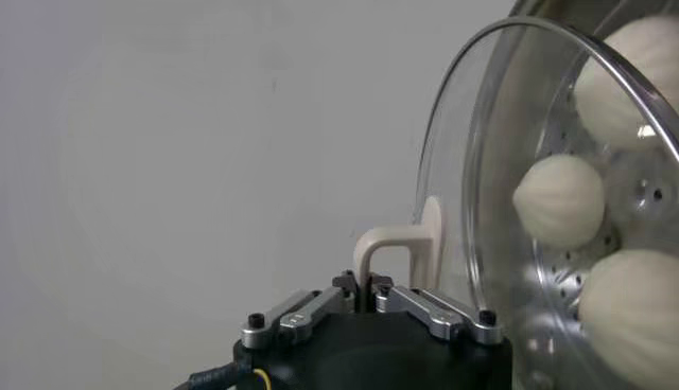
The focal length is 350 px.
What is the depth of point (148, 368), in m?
0.569
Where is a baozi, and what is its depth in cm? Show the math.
Pixel: (559, 199)
Edges: (537, 239), (587, 163)
Span in the image = sqrt((587 - 537)**2 + (239 - 163)**2) = 91 px
Actual span ~ 7.0 cm
Depth = focal length * actual span / span in the image = 350 * 7.0 / 91 = 26.9 cm
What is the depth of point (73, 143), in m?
0.546
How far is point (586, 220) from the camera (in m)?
0.258
